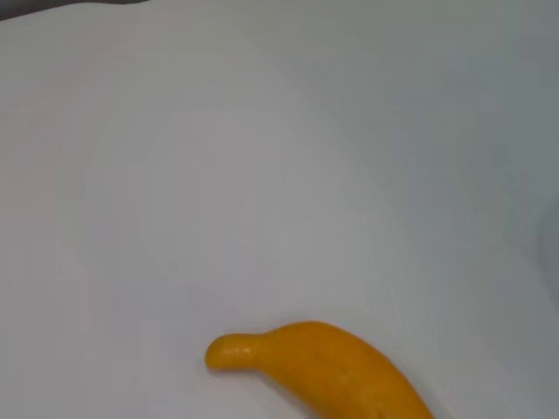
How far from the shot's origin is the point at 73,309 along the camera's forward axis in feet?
0.89

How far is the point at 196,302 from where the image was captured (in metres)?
0.27

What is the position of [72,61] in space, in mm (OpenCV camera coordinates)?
(-148, -110, 394)

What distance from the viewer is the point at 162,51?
0.40m

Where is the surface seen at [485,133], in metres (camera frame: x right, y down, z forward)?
(0.133, -0.050, 0.338)

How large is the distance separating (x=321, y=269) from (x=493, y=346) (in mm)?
89

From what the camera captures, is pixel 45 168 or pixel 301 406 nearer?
pixel 301 406

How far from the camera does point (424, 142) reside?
334 millimetres

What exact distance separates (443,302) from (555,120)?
0.16 metres

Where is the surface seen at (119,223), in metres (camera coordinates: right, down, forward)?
(-0.089, 0.006, 0.307)

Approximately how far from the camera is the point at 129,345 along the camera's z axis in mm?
258

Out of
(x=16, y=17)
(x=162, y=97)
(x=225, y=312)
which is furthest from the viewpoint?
(x=16, y=17)

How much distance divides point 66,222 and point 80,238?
1.6 centimetres

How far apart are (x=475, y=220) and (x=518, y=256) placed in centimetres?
2.9

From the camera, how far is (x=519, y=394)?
236 millimetres

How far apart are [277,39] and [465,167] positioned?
0.573 feet

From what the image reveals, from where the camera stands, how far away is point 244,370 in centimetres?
25.2

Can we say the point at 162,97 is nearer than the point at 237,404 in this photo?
No

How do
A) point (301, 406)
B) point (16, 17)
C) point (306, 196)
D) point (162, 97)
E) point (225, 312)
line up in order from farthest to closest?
point (16, 17) > point (162, 97) > point (306, 196) > point (225, 312) > point (301, 406)

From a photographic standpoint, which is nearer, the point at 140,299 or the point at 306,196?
the point at 140,299

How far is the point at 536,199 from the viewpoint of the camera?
304 mm

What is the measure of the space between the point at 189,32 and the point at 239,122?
0.10 meters

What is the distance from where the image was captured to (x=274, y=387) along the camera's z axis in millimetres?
243
